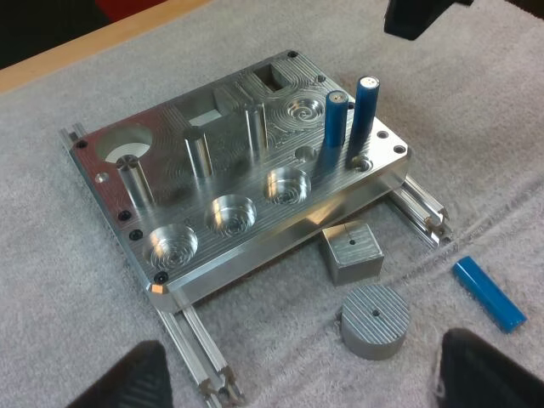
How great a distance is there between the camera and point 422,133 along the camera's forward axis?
531 millimetres

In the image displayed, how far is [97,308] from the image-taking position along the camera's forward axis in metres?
0.424

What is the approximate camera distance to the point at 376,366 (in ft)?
1.266

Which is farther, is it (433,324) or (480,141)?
(480,141)

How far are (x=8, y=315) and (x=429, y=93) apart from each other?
1.517ft

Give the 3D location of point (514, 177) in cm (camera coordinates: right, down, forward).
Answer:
(21.9, -3.4, 49.2)

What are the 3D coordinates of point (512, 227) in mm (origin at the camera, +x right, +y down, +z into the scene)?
(202, 12, 457)

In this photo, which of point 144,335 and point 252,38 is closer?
point 144,335

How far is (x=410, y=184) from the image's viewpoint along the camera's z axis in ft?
1.513

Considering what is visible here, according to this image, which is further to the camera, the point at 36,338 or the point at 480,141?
the point at 480,141

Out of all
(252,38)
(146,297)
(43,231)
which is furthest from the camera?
(252,38)

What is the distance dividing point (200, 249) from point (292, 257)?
0.092 meters

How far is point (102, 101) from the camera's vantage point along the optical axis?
581mm

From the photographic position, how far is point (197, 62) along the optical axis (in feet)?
2.028

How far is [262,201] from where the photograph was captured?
0.413 metres

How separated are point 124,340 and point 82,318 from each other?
0.042m

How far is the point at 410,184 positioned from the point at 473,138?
0.113m

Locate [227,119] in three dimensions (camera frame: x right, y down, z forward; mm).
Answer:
(-50, -86, 471)

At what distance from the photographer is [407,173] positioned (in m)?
0.502

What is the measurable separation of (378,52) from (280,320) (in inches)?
14.29

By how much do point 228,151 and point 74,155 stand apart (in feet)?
0.437

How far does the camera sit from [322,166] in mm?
433

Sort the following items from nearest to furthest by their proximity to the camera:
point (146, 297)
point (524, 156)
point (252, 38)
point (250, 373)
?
point (250, 373) → point (146, 297) → point (524, 156) → point (252, 38)
